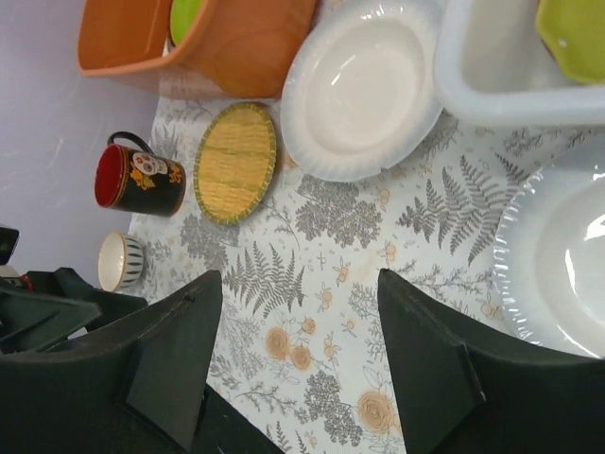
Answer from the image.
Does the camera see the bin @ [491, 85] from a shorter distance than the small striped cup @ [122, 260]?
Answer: yes
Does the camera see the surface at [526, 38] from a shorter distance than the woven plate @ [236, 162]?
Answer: yes
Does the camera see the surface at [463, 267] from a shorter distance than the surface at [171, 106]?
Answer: yes
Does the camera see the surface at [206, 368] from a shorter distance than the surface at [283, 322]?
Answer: yes
